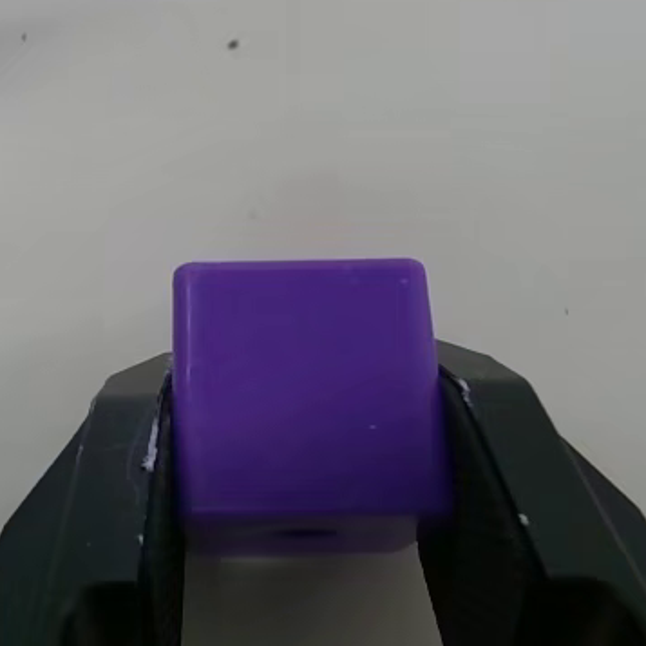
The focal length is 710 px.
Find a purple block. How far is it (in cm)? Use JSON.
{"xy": [306, 409], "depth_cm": 7.3}
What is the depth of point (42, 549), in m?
0.061
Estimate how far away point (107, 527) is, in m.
0.061
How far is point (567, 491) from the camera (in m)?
0.062
